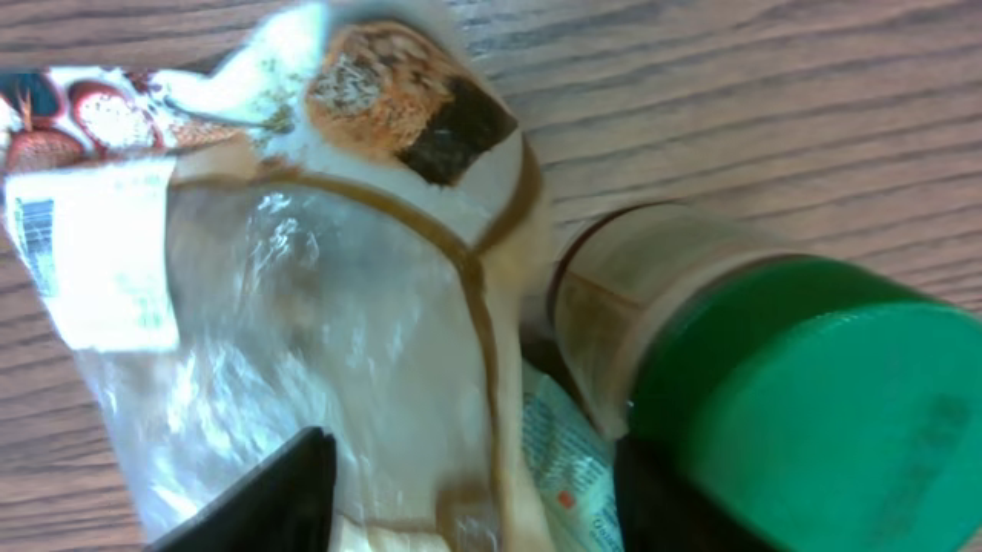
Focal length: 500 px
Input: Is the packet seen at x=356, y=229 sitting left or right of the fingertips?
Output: Left, judging by the image.
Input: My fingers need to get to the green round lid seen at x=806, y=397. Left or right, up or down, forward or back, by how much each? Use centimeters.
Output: 5.4 cm to the right, 1.7 cm up and 0.4 cm back to reach the green round lid seen at x=806, y=397.
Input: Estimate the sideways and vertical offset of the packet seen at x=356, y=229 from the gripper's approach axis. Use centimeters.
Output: The in-plane displacement from the gripper axis to the packet seen at x=356, y=229 amounts to 3.1 cm to the left and 3.1 cm up.
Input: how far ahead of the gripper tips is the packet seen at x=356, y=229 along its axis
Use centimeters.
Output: Around 4.1 cm to go.
